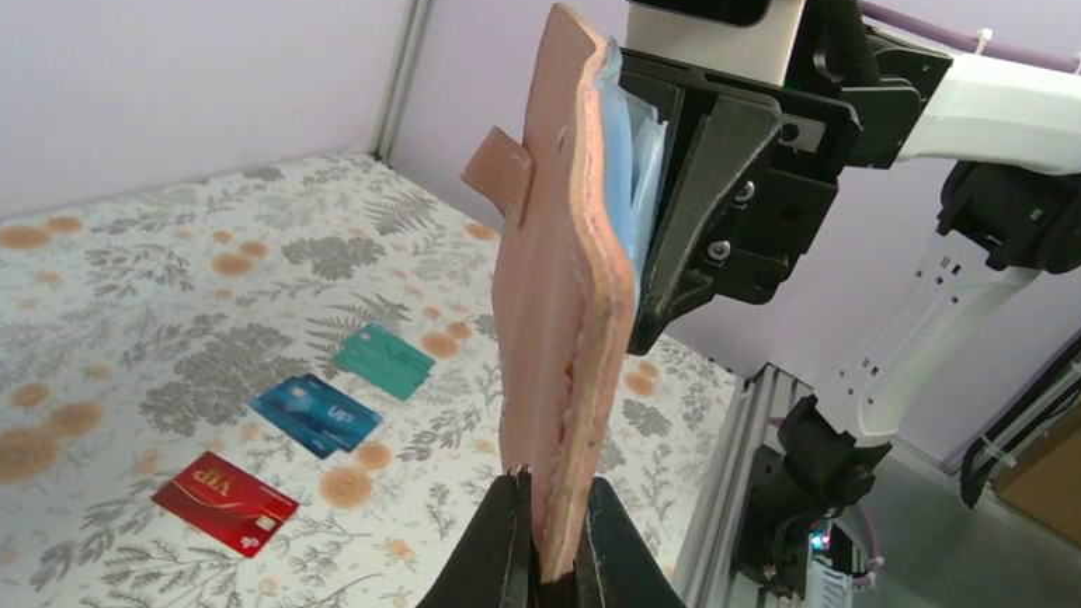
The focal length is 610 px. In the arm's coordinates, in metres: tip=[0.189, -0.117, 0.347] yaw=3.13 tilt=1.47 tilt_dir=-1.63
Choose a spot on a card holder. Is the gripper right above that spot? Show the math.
Card holder: at (570, 384)
Spot straight below the gripper: below the image
Offset right in the image ~ -0.009 m
Offset up in the image ~ -0.007 m (measured in the arm's xy plane; from this camera angle, the point appears above the landing spot)
Image right, in the arm's axes = (cos(yaw), sin(yaw)) = (cos(3.13), sin(3.13)) = (-1.000, 0.012)
Image up, in the arm's axes = (-sin(yaw), cos(yaw)) = (-0.012, -1.000)
Move = offset right * image right + offset up * image up = -0.009 * (-1.000, 0.012) + (-0.007) * (-0.012, -1.000) = (0.009, 0.007) m
Target = tip + move = (0.189, -0.117) + (0.009, 0.007) = (0.198, -0.110) m
Distance to move = sqrt(0.009**2 + 0.007**2) = 0.011 m
Lined up (within 0.02 m)? 0.011 < 0.02, so yes
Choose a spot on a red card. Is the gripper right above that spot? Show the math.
Red card: at (214, 496)
Spot straight below the gripper: below the image
Offset right in the image ~ -0.136 m
Offset up in the image ~ 0.231 m
Image right, in the arm's axes = (cos(yaw), sin(yaw)) = (cos(3.13), sin(3.13)) = (-1.000, 0.012)
Image up, in the arm's axes = (-sin(yaw), cos(yaw)) = (-0.012, -1.000)
Move = offset right * image right + offset up * image up = -0.136 * (-1.000, 0.012) + 0.231 * (-0.012, -1.000) = (0.133, -0.233) m
Target = tip + move = (0.189, -0.117) + (0.133, -0.233) = (0.322, -0.350) m
Distance to move = sqrt(0.133**2 + (-0.233)**2) = 0.268 m
Lined up (within 0.02 m)? 0.268 >= 0.02, so no
